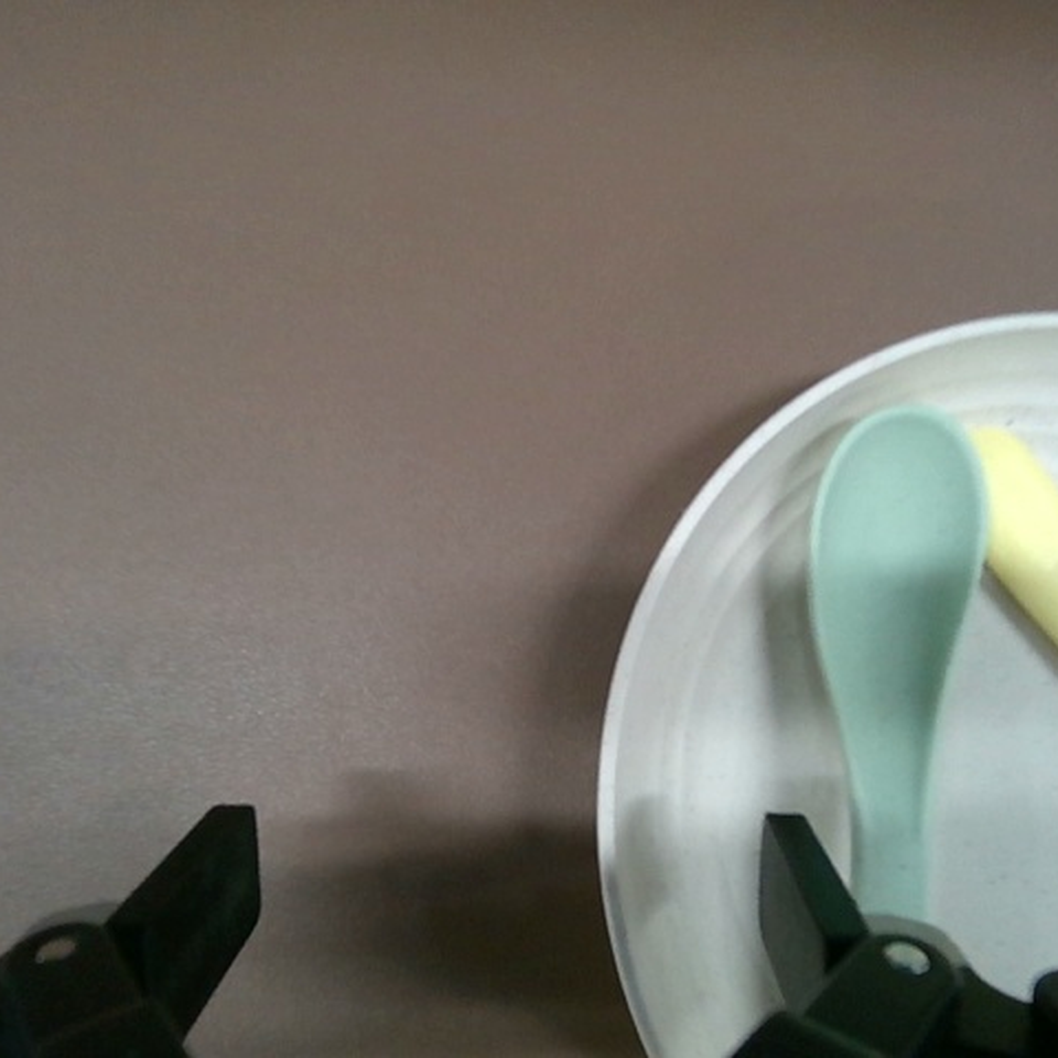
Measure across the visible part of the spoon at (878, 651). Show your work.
Actual span ≈ 8.6 cm
Opposite edges: (853, 808), (920, 405)
Span in the image = √((920 − 853)² + (808 − 405)²) = 409 px
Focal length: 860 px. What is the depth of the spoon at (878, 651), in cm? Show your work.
Distance from the camera = focal length × actual span / span in the image = 860 × 8.6 / 409 = 18.1 cm
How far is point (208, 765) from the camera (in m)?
0.18
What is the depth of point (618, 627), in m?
0.19
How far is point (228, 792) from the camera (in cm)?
18.4
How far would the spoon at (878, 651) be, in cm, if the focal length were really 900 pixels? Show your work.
Distance from the camera = focal length × actual span / span in the image = 900 × 8.6 / 409 = 18.9 cm
